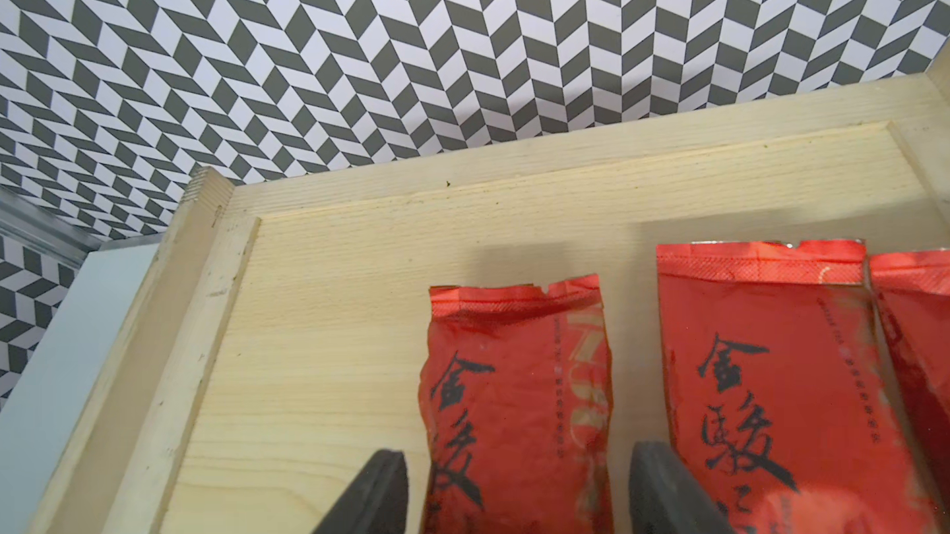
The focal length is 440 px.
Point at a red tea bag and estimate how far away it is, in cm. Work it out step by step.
Position in the image: (517, 376)
Opposite edges: (426, 430), (609, 430)
Apparent size = 609 − 426 = 183 px
Actual size ≈ 4.0 cm
Depth = focal length × actual size / apparent size = 440 × 4.0 / 183 = 9.6 cm
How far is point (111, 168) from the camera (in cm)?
45.5
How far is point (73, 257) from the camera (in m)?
0.545
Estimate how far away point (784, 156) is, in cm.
15.8
